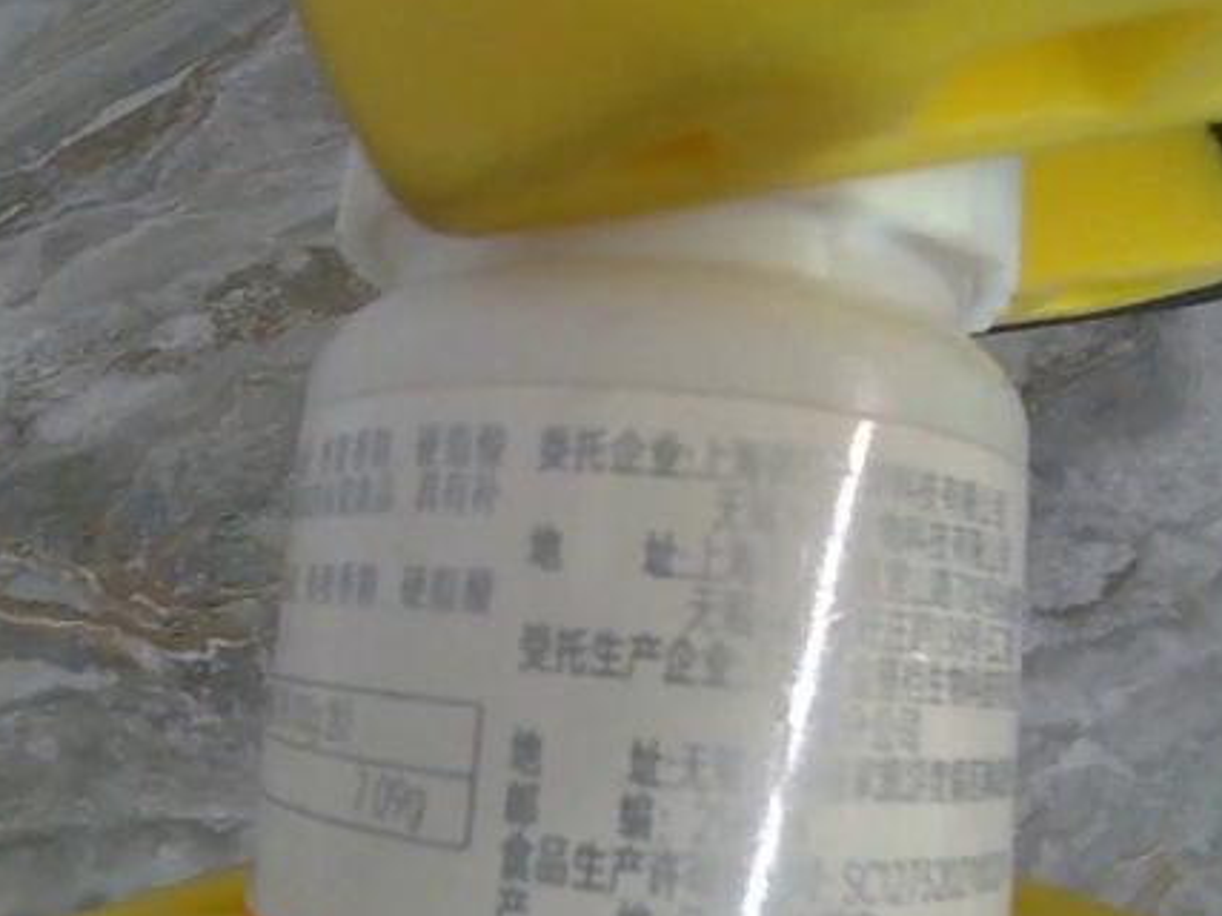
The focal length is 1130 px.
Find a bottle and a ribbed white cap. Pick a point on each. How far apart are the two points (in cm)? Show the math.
Bottle: pixel (636, 834), depth ≈ 5.3 cm
Ribbed white cap: pixel (922, 239), depth ≈ 6.2 cm
Difference in the image plane ≈ 3.4 cm
Depth difference = 6.2 - 5.3 = 0.9 cm
Straight-line distance = √(difference in the image plane² + depth difference²) = √(3.4² + 0.9²) = 3.5 cm
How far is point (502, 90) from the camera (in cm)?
4.4
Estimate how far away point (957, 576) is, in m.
0.06
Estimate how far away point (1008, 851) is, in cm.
6.6
